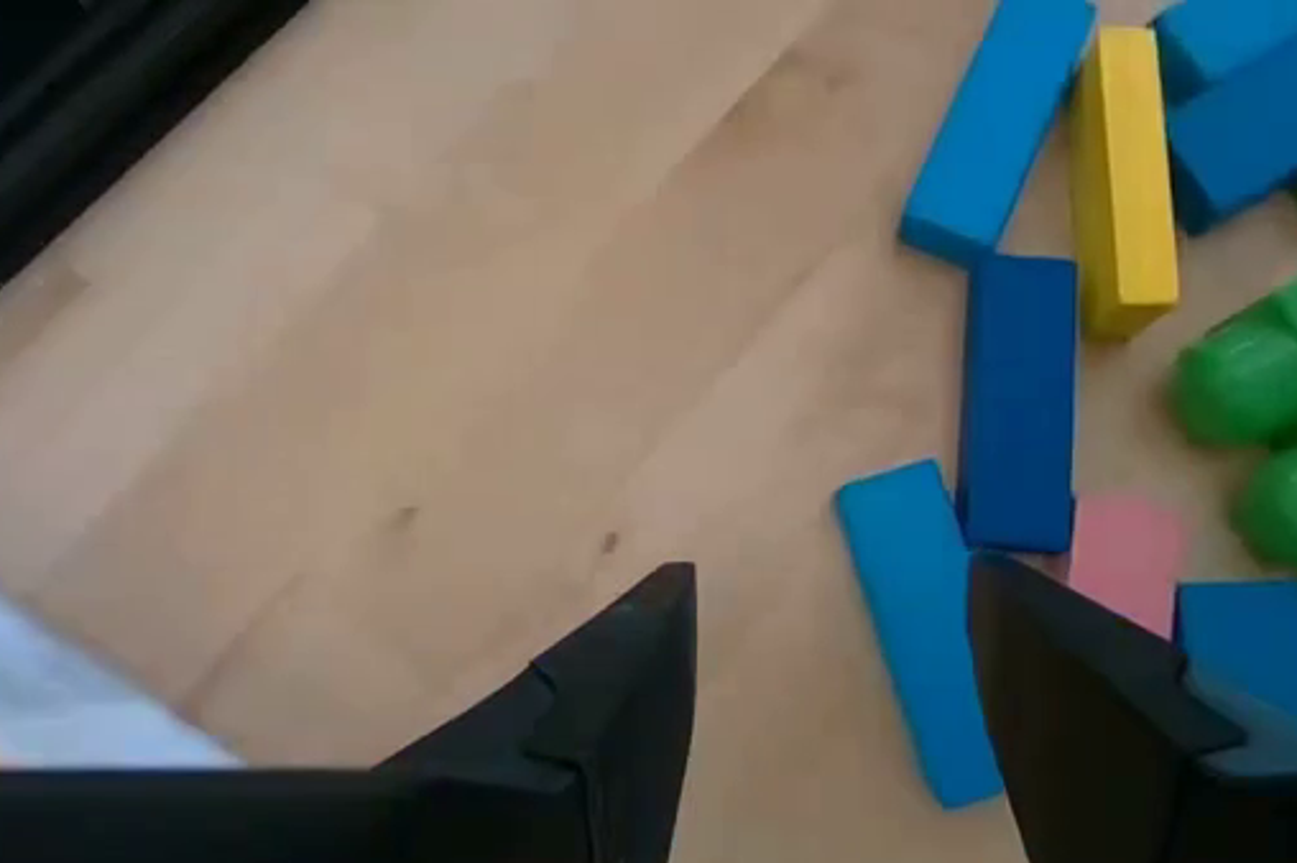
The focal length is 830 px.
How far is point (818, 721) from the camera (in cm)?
19.5
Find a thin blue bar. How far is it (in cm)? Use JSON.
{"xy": [917, 629], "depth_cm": 18.5}
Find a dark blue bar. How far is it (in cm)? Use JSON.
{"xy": [1019, 399], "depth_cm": 19.5}
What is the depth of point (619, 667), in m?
0.08
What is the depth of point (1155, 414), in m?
0.21
